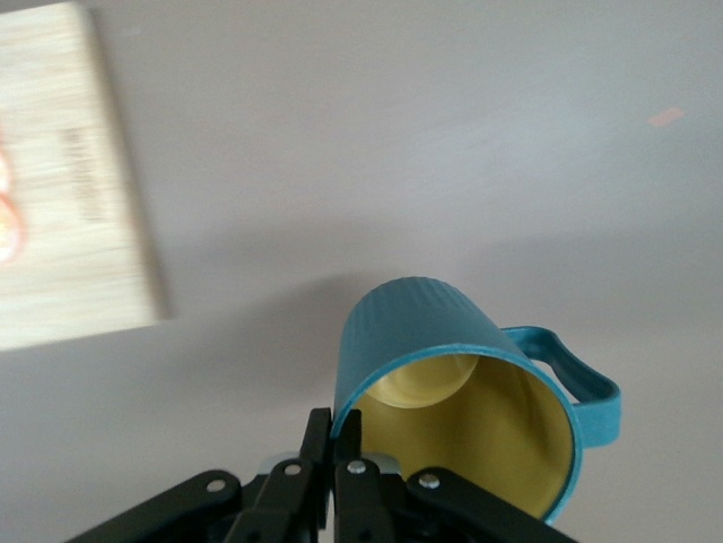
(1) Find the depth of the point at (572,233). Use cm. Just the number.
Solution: 33.6
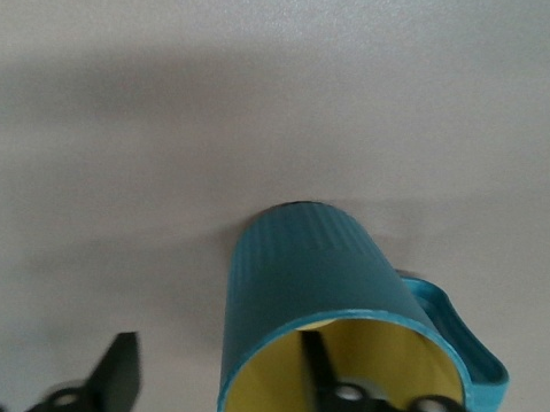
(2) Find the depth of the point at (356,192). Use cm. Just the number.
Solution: 21.2
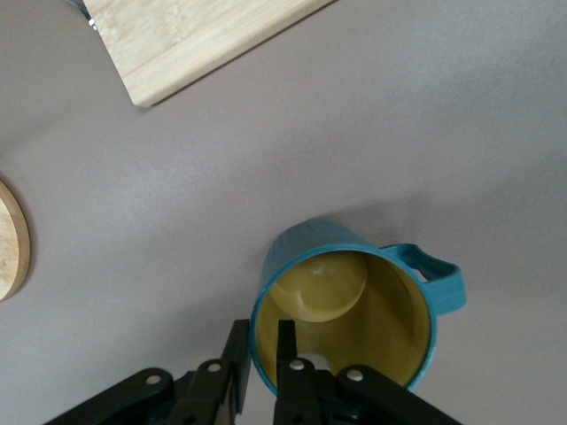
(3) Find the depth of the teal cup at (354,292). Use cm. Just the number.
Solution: 22.5
